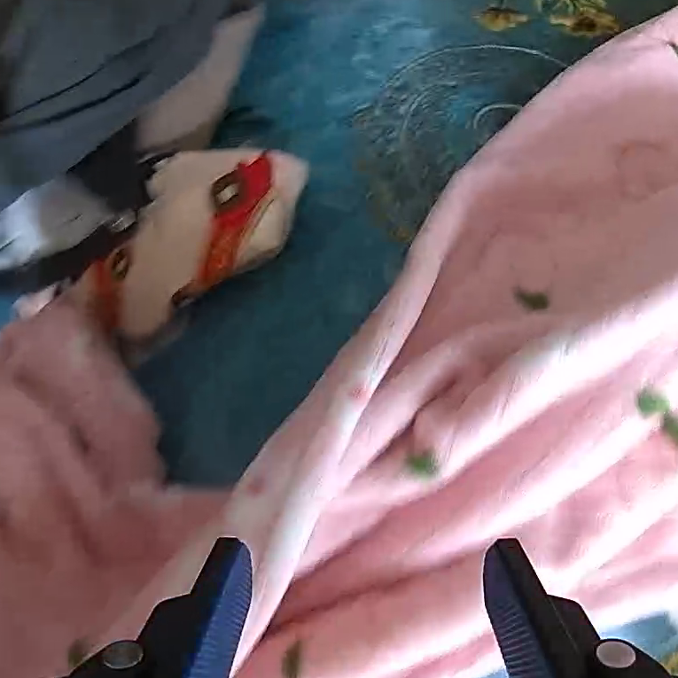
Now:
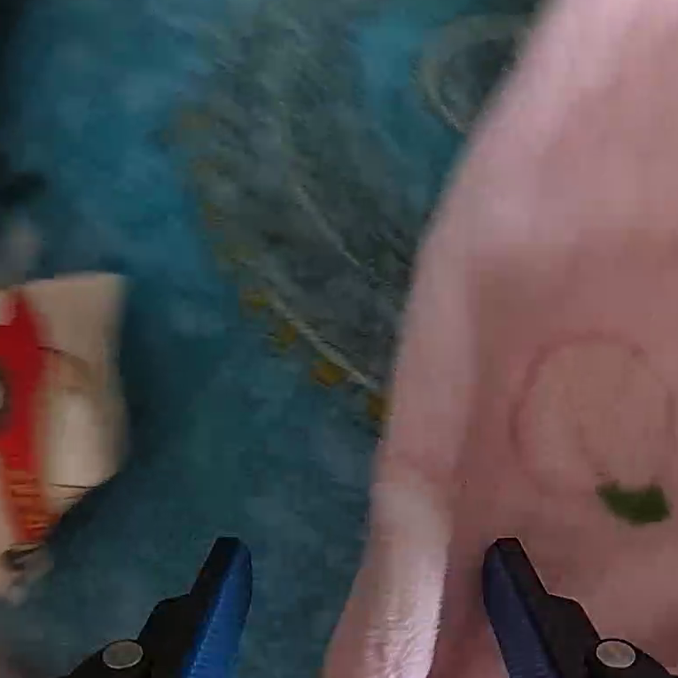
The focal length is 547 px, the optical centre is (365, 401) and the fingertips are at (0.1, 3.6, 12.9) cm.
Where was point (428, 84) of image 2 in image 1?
[474, 126]
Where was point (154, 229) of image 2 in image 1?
[329, 159]
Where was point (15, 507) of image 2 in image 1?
[208, 258]
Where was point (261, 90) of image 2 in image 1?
[397, 113]
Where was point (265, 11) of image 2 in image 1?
[408, 77]
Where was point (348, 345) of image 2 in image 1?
[410, 227]
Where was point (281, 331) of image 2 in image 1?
[379, 215]
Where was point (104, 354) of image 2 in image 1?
[286, 199]
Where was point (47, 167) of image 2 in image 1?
[276, 117]
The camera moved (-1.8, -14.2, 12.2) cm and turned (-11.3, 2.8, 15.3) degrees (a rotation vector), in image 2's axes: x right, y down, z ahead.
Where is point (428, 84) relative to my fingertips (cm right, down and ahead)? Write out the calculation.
Match in image 1: (474, 126)
Lens distortion: too large to triangulate
Estimated depth ≈ 13.5 cm
Right of the camera ≈ 1.8 cm
Down from the camera ≈ -9.0 cm
From the fingertips = (right, down, depth) - fingertips = (1.8, -9.0, 13.5) - (0.1, 3.6, 12.9) = (1.7, -12.6, 0.6) cm
Between the fingers? no
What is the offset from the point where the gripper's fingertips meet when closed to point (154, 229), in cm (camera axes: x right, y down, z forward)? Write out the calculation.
Match in image 1: (329, 159)
Lens distortion: too large to triangulate
Estimated depth ≈ 15.9 cm
Right of the camera ≈ -6.7 cm
Down from the camera ≈ -5.5 cm
From the fingertips = (right, down, depth) - fingertips = (-6.7, -5.5, 15.9) - (0.1, 3.6, 12.9) = (-6.8, -9.1, 3.0) cm
Between the fingers? no
